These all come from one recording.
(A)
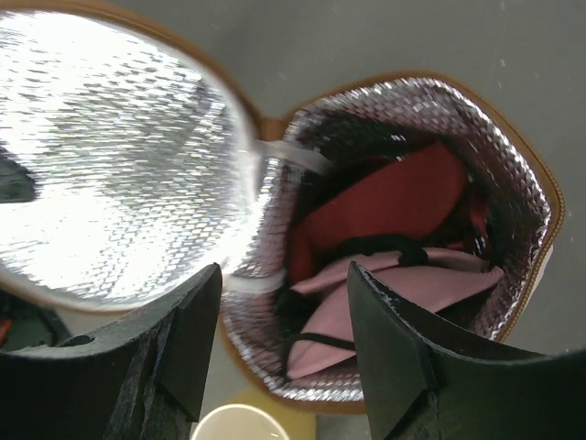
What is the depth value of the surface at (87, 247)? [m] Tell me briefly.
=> It's roughly 0.195 metres from the lens.
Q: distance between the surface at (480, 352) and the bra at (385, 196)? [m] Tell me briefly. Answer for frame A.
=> About 0.166 metres apart.
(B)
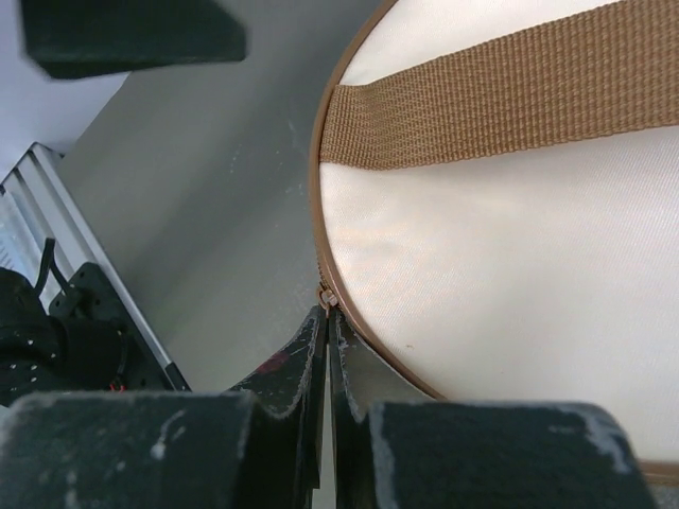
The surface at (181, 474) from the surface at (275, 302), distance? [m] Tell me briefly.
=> Straight line: 0.308 metres.
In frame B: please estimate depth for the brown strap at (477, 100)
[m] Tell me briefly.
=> Approximately 0.120 metres.
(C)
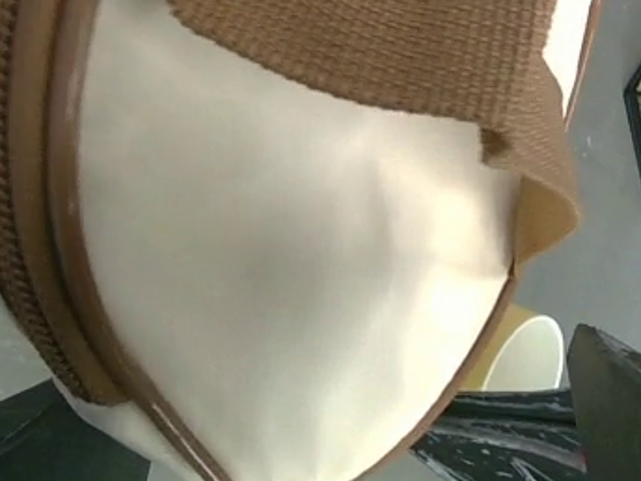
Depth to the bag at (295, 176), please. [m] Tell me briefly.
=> Looks like 0.094 metres.
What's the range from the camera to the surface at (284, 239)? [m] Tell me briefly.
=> The depth is 0.096 metres.
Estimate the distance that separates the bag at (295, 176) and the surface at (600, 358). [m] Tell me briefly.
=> Just about 0.068 metres.
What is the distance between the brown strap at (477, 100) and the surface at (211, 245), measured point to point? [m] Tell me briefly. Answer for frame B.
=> Approximately 0.299 metres.
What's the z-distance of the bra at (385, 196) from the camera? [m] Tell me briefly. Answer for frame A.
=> About 0.224 metres from the camera.
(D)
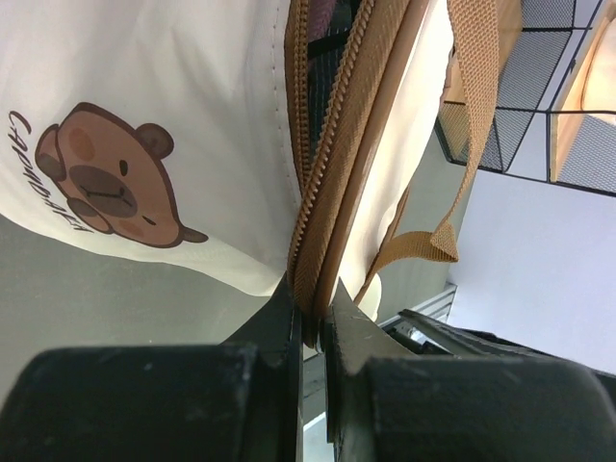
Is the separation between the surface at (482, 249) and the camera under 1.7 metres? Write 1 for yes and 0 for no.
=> 1
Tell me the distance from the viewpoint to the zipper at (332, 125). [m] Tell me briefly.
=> It's 0.089 metres away.
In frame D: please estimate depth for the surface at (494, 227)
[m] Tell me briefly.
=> The camera is 0.817 metres from the surface at (494, 227).
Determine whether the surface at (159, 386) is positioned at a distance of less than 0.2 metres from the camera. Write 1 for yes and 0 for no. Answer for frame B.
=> 0
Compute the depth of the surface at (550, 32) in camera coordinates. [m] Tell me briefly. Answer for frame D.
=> It's roughly 0.644 metres from the lens.
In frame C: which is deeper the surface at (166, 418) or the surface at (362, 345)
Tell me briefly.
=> The surface at (362, 345), it's more distant.
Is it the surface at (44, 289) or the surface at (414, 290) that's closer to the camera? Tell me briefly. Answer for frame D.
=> The surface at (44, 289) is closer to the camera.
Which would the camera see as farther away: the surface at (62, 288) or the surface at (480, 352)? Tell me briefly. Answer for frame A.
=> That's the surface at (62, 288).
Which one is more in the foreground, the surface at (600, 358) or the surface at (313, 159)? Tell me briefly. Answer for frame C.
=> The surface at (313, 159) is closest.
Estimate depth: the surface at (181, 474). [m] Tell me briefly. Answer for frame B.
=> Depth: 0.031 metres.
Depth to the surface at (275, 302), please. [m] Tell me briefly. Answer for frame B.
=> About 0.335 metres from the camera.
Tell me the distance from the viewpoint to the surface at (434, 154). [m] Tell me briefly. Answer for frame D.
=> Around 0.603 metres.
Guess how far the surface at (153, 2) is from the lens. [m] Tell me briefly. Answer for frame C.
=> Somewhere near 0.076 metres.
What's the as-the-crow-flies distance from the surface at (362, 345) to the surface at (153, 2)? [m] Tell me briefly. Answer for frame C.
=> Looks like 0.060 metres.
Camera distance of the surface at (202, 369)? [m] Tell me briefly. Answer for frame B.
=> I'd say 0.348 metres.
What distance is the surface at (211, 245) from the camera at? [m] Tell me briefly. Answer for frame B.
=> The surface at (211, 245) sits about 0.373 metres away.
